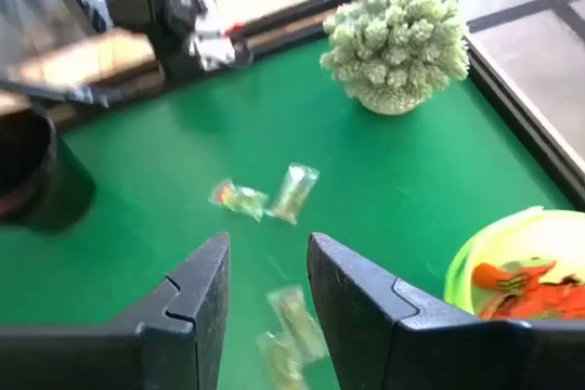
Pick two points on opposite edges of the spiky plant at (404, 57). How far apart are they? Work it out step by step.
Real size: about 15.3 cm
Edge pixels: (322, 57), (467, 57)
Apparent size = 467 - 322 = 145 px
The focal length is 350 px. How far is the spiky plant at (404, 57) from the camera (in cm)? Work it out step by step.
Depth = focal length * real size / apparent size = 350 * 15.3 / 145 = 36.9 cm
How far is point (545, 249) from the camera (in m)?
0.294
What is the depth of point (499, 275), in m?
0.322
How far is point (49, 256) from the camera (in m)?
0.469
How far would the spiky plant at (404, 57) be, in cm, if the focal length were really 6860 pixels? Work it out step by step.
Depth = focal length * real size / apparent size = 6860 * 15.3 / 145 = 723.8 cm
